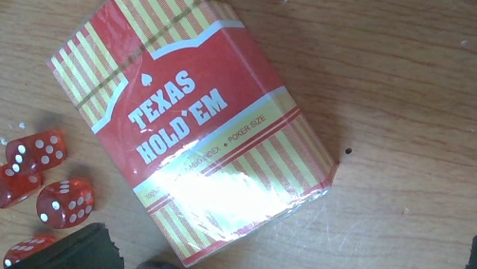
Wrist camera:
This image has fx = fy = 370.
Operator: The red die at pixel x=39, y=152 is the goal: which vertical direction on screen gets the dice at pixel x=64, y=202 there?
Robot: Up.
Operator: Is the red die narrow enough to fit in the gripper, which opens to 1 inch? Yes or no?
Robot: Yes.
